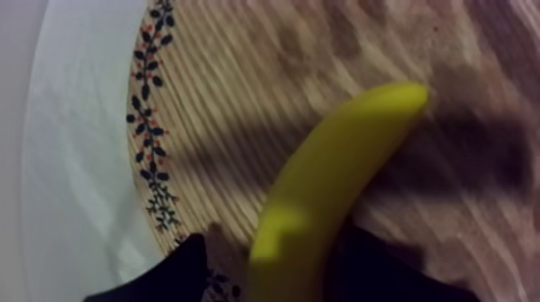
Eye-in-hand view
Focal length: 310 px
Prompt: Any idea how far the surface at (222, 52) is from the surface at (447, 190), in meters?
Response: 0.130 m

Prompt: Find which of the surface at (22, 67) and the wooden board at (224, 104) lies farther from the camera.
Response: the surface at (22, 67)

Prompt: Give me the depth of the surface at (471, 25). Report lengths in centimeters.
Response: 11.0 cm

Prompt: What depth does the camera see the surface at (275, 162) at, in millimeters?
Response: 153 mm

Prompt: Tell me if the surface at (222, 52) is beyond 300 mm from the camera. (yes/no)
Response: no

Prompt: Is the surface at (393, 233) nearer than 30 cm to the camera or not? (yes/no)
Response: yes

